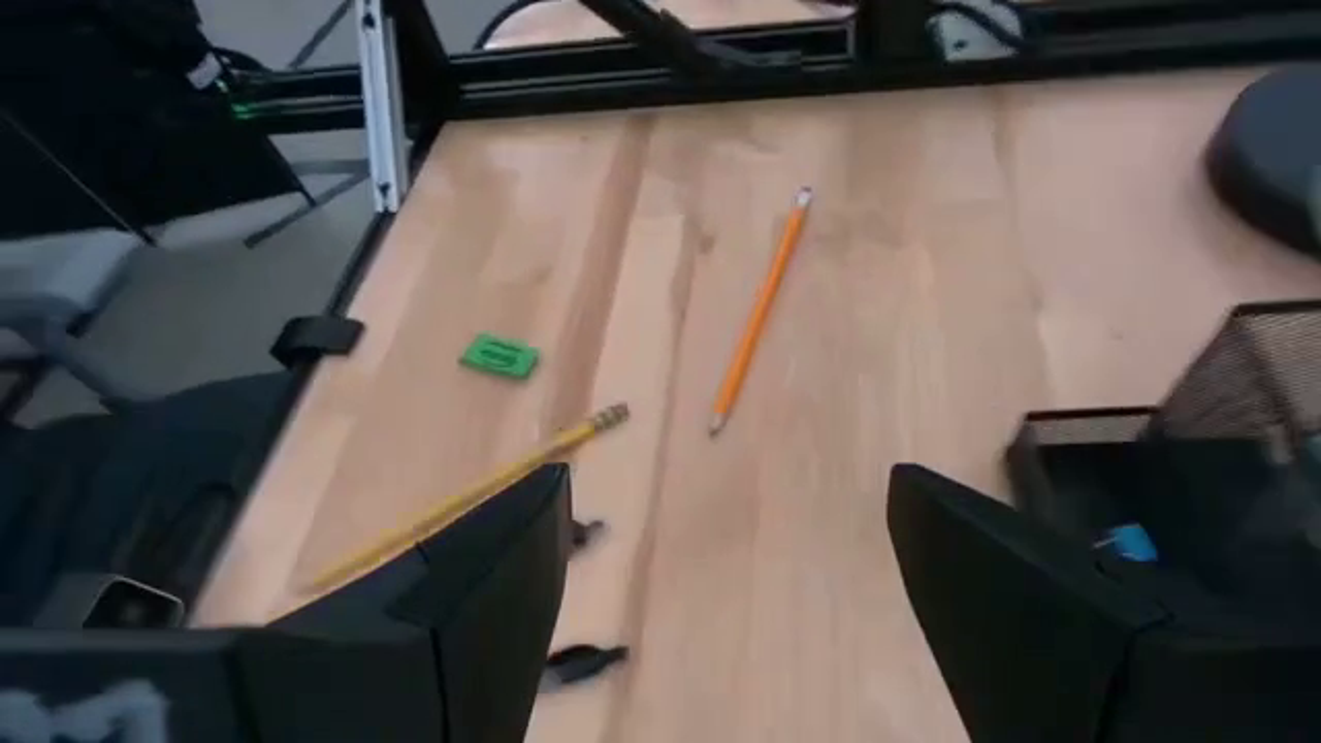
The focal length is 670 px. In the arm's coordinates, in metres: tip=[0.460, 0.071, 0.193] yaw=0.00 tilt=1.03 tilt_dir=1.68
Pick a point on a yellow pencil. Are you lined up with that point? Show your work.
Yellow pencil: at (611, 415)
Spot straight below the gripper: (782, 724)
Error right in the image ≈ -0.073 m
Error up in the image ≈ 0.149 m
Image right, in the arm's axes = (cos(yaw), sin(yaw)) = (cos(0.00), sin(0.00)) = (1.000, 0.000)
Image up, in the arm's axes = (-sin(yaw), cos(yaw)) = (0.000, 1.000)
Move = error right * image right + error up * image up = -0.073 * (1.000, 0.000) + 0.149 * (0.000, 1.000) = (-0.073, 0.149) m
Goal = tip + move = (0.460, 0.071) + (-0.073, 0.149) = (0.387, 0.220) m
Distance to move = sqrt((-0.073)^2 + 0.149^2) = 0.166 m
Lined up (within 0.02 m)? 0.166 >= 0.02, so no
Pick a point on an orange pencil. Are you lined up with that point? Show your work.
Orange pencil: at (746, 351)
Spot straight below the gripper: (782, 724)
Error right in the image ≈ 0.000 m
Error up in the image ≈ 0.182 m
Image right, in the arm's axes = (cos(yaw), sin(yaw)) = (cos(0.00), sin(0.00)) = (1.000, 0.000)
Image up, in the arm's axes = (-sin(yaw), cos(yaw)) = (0.000, 1.000)
Move = error right * image right + error up * image up = 0.000 * (1.000, 0.000) + 0.182 * (0.000, 1.000) = (0.000, 0.182) m
Goal = tip + move = (0.460, 0.071) + (0.000, 0.182) = (0.460, 0.253) m
Distance to move = sqrt(0.000^2 + 0.182^2) = 0.182 m
Lined up (within 0.02 m)? 0.182 >= 0.02, so no
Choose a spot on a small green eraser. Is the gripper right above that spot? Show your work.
Small green eraser: at (502, 358)
Spot straight below the gripper: (782, 724)
Error right in the image ≈ -0.139 m
Error up in the image ≈ 0.194 m
Image right, in the arm's axes = (cos(yaw), sin(yaw)) = (cos(0.00), sin(0.00)) = (1.000, 0.000)
Image up, in the arm's axes = (-sin(yaw), cos(yaw)) = (0.000, 1.000)
Move = error right * image right + error up * image up = -0.139 * (1.000, 0.000) + 0.194 * (0.000, 1.000) = (-0.139, 0.194) m
Goal = tip + move = (0.460, 0.071) + (-0.139, 0.194) = (0.321, 0.265) m
Distance to move = sqrt((-0.139)^2 + 0.194^2) = 0.239 m
Lined up (within 0.02 m)? 0.239 >= 0.02, so no
